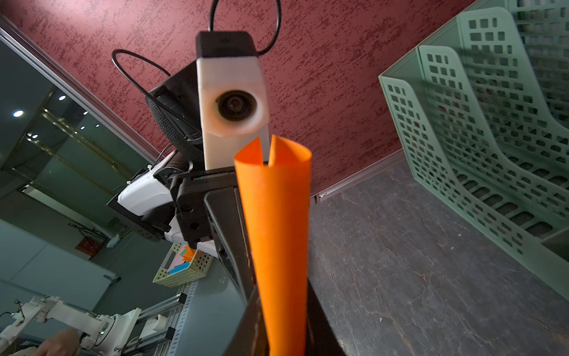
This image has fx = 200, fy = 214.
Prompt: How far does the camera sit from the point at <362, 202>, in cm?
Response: About 56.5cm.

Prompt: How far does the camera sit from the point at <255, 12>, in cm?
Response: About 46.7cm.

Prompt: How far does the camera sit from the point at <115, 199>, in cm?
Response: About 36.5cm.

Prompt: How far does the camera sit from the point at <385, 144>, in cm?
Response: About 65.6cm.

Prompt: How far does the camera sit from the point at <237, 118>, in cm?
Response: About 10.7cm.

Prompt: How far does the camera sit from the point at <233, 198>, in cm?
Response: About 13.5cm.

